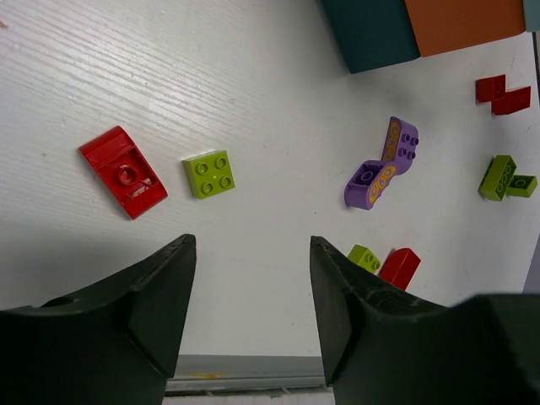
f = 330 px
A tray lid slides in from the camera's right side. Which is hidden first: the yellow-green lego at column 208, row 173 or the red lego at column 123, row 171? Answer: the yellow-green lego
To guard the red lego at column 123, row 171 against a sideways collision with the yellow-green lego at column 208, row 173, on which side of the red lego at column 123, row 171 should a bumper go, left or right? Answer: right
